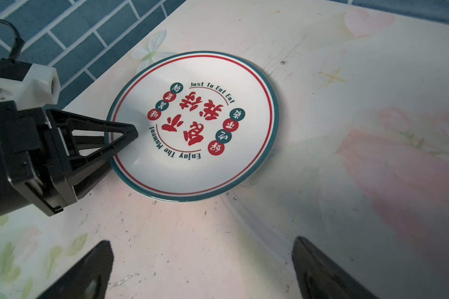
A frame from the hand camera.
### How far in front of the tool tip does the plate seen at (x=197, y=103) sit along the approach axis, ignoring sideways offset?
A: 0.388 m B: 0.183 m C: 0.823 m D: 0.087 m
B

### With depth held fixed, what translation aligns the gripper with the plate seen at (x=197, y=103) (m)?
0.001 m to the right and 0.019 m up

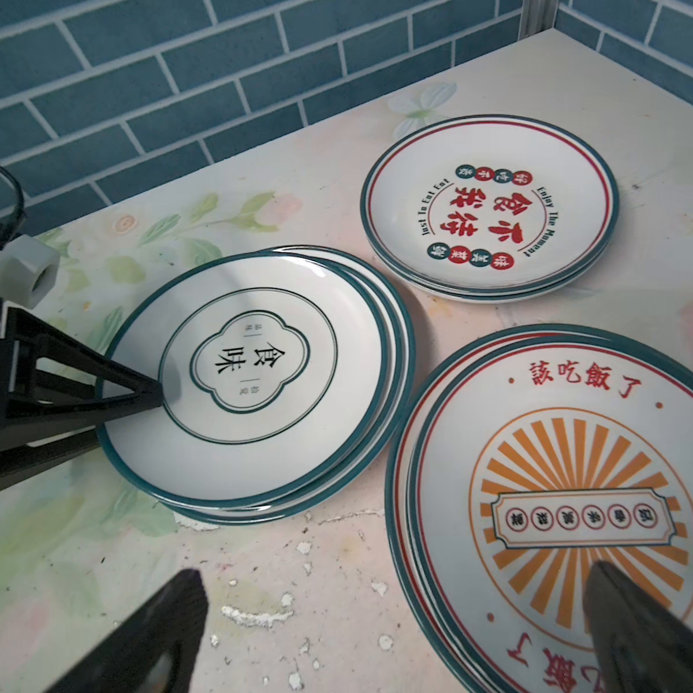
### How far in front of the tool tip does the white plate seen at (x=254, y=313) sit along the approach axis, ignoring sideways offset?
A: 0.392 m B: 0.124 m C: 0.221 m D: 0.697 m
C

